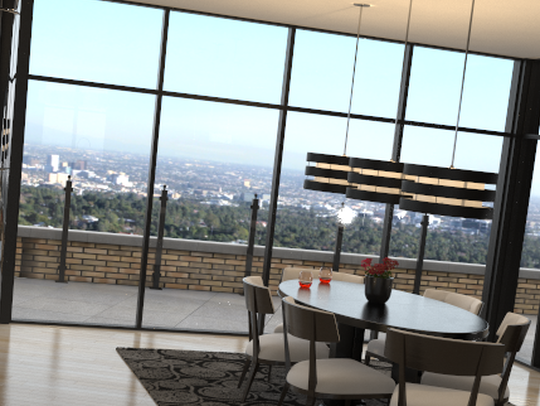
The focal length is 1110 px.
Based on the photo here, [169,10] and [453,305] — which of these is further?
[169,10]

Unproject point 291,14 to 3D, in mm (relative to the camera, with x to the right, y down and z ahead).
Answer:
(173, -1483, 9050)

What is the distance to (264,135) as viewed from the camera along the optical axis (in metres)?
9.81

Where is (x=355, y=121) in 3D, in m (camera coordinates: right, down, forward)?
(0.76, -0.71, 10.02)

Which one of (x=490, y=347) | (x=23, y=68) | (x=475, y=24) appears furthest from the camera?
(x=23, y=68)

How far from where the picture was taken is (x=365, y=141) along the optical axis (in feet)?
33.0

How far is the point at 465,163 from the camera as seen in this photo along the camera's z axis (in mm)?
10338

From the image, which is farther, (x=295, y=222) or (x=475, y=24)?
(x=295, y=222)

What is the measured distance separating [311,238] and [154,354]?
215 centimetres

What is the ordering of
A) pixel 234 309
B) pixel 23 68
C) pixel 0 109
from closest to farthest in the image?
pixel 0 109
pixel 23 68
pixel 234 309

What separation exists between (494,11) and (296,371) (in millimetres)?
2853

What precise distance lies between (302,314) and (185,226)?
3.50 meters

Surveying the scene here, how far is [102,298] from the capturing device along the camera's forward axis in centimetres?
954

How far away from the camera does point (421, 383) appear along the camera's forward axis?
6726 millimetres

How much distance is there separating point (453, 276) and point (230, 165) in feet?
7.82

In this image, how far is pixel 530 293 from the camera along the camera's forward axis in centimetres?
999

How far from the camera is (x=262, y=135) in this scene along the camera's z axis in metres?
9.81

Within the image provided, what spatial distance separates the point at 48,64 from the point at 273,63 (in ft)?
6.27

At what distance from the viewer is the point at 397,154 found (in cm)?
1010

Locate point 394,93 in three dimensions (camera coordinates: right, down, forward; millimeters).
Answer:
(1119, -965, 10104)

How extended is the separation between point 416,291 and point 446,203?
168 inches

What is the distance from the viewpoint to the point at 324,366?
6.56 m

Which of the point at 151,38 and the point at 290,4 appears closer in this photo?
the point at 290,4
